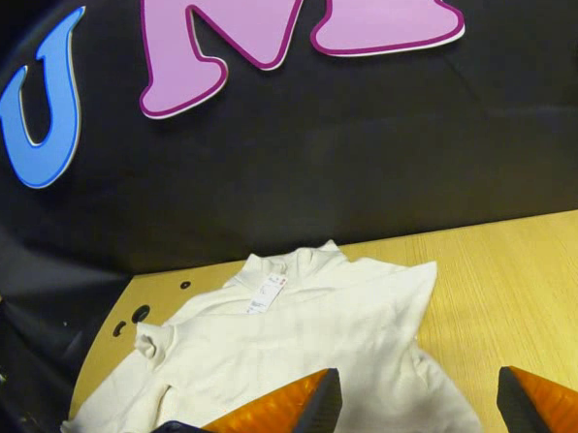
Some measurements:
Q1. How far is the spot at [572, 184] from where the picture was taken?
Options: 0.23 m | 0.16 m | 0.33 m | 0.46 m
A1. 0.33 m

Q2. How far is the spot at [279, 158] from me, looking through this camera?
Options: 0.68 m | 0.22 m | 0.39 m
A2. 0.39 m

Q3. Estimate depth: the spot at [364, 286].
Options: 0.39 m | 0.27 m | 0.55 m | 0.19 m
A3. 0.39 m

